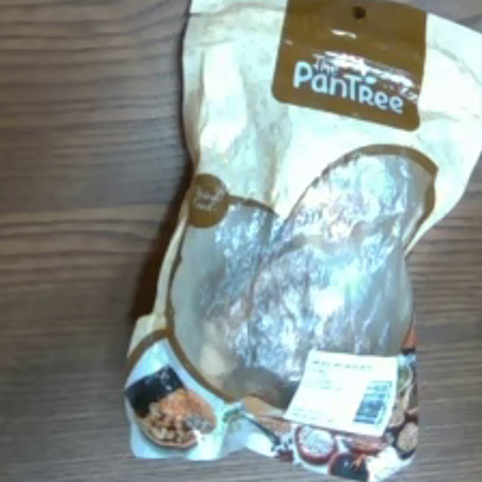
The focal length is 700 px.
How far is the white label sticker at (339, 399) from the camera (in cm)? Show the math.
Physical span ≈ 3.4 cm
Opposite edges: (336, 428), (346, 356)
Apparent span = sqrt((346 - 336)^2 + (428 - 356)^2) = 73 px
Depth = focal length * physical span / apparent span = 700 * 3.4 / 73 = 32.6 cm
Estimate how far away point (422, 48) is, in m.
0.33
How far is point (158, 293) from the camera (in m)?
0.31
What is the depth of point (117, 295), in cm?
33.3
